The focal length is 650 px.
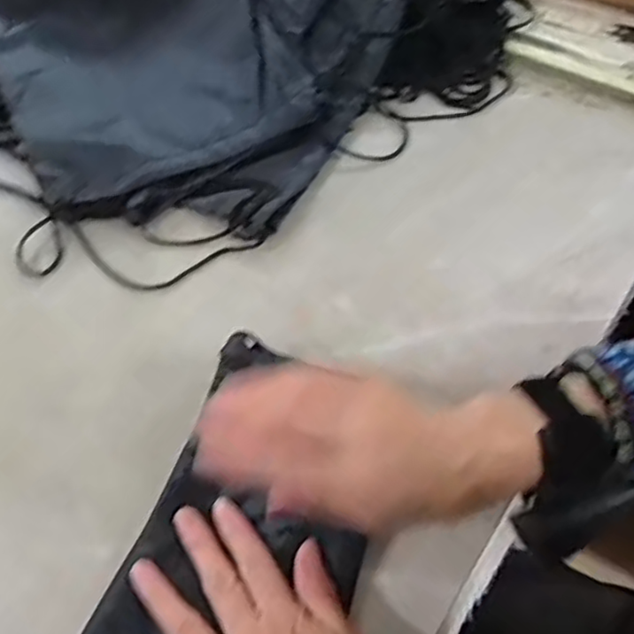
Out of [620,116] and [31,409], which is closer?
[31,409]

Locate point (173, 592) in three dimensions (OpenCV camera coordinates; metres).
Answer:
(-0.083, 0.157, 0.389)

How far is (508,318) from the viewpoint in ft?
1.584

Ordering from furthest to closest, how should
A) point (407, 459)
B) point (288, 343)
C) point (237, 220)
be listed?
point (237, 220) > point (288, 343) > point (407, 459)

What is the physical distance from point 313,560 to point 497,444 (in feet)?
0.412

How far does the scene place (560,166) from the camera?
546 mm

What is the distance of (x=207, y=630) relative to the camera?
37.8cm

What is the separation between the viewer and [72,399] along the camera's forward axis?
467 mm

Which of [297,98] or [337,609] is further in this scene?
[297,98]

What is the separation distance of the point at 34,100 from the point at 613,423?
20.71 inches

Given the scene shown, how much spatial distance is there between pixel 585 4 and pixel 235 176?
38.6 cm

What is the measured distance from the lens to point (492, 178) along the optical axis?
1.776 ft

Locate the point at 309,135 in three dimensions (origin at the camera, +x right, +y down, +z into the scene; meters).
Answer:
(-0.007, -0.162, 0.562)

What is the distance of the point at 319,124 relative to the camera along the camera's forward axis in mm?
567

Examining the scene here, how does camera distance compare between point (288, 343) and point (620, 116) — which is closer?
point (288, 343)

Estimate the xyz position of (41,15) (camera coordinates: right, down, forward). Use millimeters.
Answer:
(-320, -349, 708)

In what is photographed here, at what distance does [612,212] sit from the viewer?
1.707ft

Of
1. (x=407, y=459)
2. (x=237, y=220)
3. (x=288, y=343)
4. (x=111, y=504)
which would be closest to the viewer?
(x=407, y=459)

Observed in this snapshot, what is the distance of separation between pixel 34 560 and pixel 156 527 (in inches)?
3.15

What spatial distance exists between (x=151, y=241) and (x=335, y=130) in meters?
0.189

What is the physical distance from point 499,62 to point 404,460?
427mm

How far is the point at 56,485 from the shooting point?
17.32 inches

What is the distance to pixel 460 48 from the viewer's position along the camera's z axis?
0.600 meters
